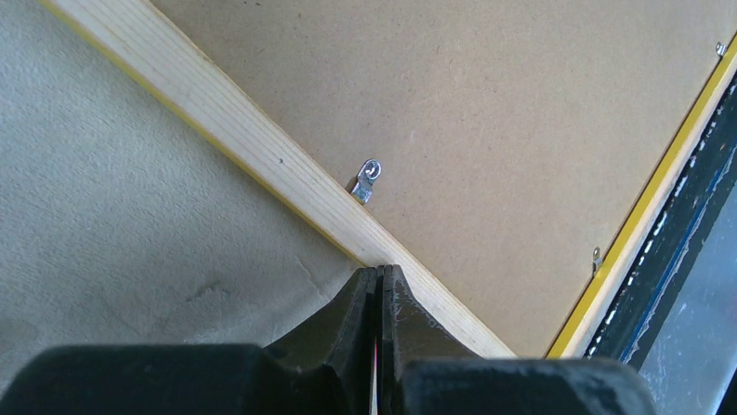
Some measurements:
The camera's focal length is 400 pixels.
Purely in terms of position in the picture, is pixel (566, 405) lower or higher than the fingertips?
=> lower
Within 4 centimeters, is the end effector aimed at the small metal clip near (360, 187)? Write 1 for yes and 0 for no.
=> 1
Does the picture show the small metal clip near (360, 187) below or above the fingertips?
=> above
